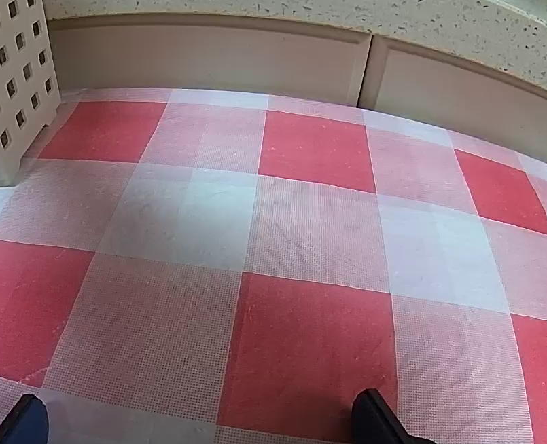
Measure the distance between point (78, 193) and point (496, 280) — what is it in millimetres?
187

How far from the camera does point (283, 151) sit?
0.679 feet

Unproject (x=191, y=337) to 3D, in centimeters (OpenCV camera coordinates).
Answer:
(-2.6, 3.7, 12.8)

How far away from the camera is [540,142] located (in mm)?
247

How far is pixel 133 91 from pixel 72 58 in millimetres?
44

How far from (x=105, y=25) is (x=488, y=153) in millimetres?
239

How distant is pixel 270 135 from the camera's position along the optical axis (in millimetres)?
216

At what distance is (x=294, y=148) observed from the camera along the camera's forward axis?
8.26 inches

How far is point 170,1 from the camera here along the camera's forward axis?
0.604 feet

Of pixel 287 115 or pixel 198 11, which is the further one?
pixel 287 115

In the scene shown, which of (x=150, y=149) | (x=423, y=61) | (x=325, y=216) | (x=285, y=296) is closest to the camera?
(x=285, y=296)

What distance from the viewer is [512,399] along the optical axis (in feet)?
0.411

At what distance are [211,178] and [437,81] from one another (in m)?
0.150

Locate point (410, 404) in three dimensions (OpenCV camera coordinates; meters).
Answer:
(0.046, 0.056, 0.120)

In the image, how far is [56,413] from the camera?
0.102m

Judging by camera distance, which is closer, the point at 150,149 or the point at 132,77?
the point at 150,149

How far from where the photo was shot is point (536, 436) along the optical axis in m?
0.115

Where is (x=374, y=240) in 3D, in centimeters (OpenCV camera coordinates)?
(4.2, 0.7, 17.0)

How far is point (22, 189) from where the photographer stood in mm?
172

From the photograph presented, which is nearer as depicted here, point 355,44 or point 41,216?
point 41,216

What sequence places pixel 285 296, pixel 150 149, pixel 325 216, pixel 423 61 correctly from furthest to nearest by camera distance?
1. pixel 423 61
2. pixel 150 149
3. pixel 325 216
4. pixel 285 296

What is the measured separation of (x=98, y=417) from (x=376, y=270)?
112mm

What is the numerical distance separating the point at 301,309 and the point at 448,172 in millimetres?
129
